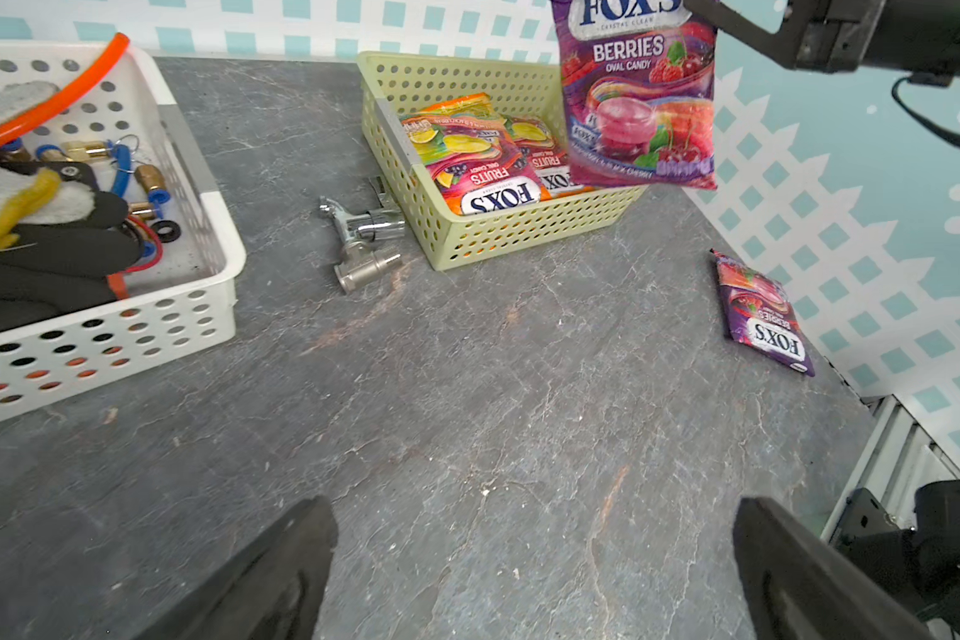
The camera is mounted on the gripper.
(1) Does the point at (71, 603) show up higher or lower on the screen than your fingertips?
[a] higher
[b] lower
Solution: [b] lower
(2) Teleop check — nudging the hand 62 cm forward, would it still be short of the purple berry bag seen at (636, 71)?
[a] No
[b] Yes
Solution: [a] No
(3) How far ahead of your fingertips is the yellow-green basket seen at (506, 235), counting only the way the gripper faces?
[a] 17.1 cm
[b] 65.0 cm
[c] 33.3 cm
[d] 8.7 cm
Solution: [c] 33.3 cm
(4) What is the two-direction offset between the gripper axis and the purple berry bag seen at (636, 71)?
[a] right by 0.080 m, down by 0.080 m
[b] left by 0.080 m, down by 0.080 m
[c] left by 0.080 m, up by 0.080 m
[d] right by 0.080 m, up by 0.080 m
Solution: [d] right by 0.080 m, up by 0.080 m
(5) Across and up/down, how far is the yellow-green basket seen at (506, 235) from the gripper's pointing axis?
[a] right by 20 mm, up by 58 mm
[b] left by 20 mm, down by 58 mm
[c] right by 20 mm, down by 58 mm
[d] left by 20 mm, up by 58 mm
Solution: [b] left by 20 mm, down by 58 mm
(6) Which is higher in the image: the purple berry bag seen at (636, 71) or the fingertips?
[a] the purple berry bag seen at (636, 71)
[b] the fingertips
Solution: [a] the purple berry bag seen at (636, 71)
